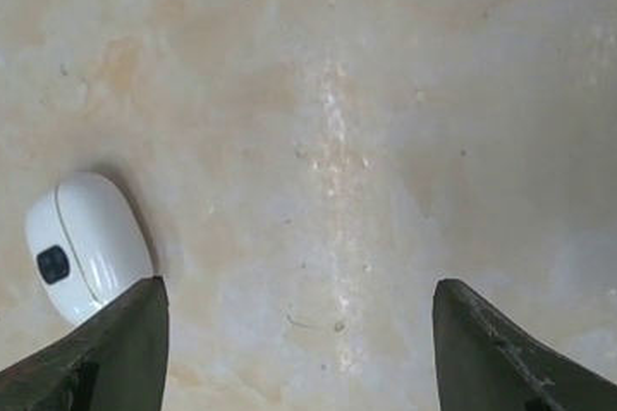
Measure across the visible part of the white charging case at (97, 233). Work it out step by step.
Actual size ≈ 4.0 cm
Opposite edges: (40, 273), (131, 210)
Size in the image = √((131 − 40)² + (273 − 210)²) = 111 px
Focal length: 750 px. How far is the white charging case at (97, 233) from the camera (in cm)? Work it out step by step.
Distance = focal length × actual size ÷ size in the image = 750 × 4.0 ÷ 111 = 27.0 cm
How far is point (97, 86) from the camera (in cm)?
26.7
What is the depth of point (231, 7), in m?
0.231
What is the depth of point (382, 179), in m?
0.216
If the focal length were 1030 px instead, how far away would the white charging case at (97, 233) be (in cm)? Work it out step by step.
Distance = focal length × actual size ÷ size in the image = 1030 × 4.0 ÷ 111 = 37.1 cm
